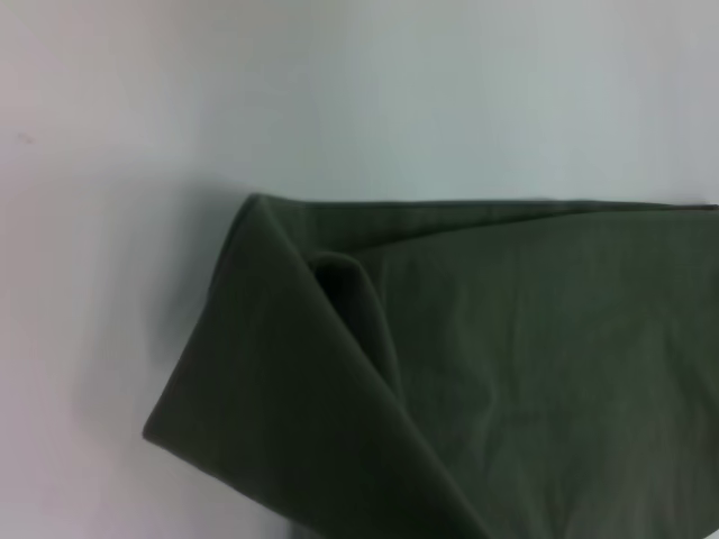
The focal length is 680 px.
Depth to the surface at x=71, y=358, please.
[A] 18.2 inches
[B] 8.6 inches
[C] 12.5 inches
[B] 8.6 inches
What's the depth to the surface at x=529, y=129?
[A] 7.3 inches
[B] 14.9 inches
[B] 14.9 inches
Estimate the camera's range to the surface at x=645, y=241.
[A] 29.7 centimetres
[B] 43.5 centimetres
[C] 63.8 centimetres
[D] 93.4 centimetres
[B] 43.5 centimetres
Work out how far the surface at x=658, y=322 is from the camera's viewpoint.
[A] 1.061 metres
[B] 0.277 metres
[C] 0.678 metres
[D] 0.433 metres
[D] 0.433 metres
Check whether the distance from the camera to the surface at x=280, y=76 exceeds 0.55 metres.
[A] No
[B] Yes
[A] No
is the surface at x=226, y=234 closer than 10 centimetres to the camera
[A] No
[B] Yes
[A] No
